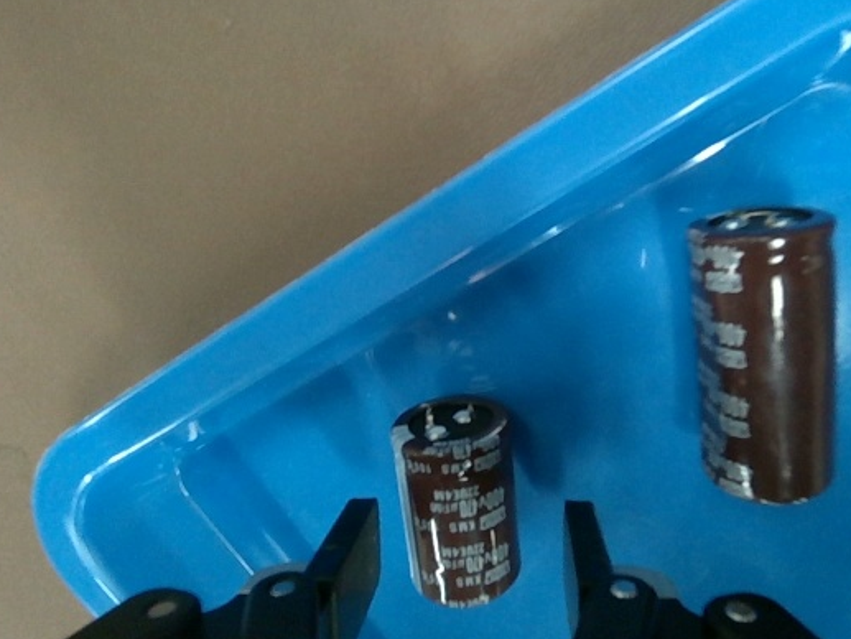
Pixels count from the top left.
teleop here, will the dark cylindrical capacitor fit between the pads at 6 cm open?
Yes
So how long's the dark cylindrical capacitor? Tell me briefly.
Roughly 5.1 cm at its longest.
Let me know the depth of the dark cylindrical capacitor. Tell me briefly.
14.8 cm, roughly.
